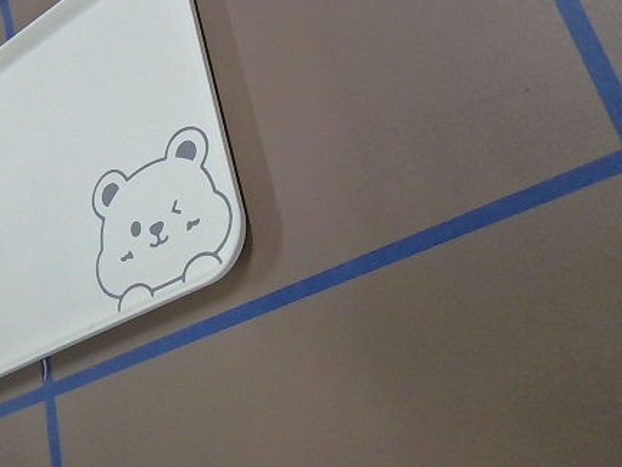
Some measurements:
What depth would a depth sensor at the camera report for pixel <276, 196>? I need it in cm.
39.3
distance from camera to pixel <473, 326>? I need it in cm.
32.3
Report the depth value at pixel <589, 382>. I need it in cm.
29.5
